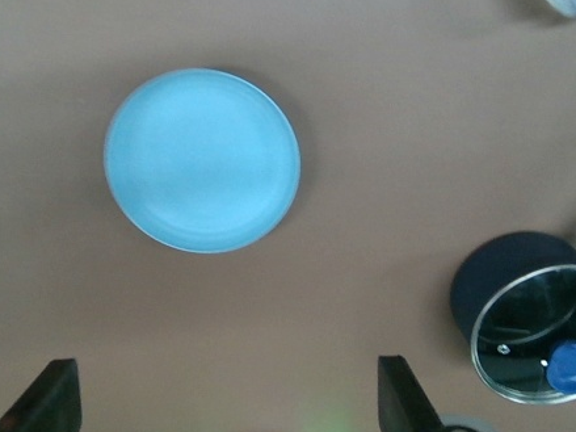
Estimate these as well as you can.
**What translation, sideways and vertical only, points the jaws at the light blue plate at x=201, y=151?
Options: right 53 mm and down 45 mm | left 53 mm and up 45 mm | right 53 mm and up 45 mm | left 53 mm and down 45 mm**
left 53 mm and up 45 mm

**How far is the light blue plate in front of your fingers, counting only the direction they point?
Options: 209 mm | 388 mm**
388 mm

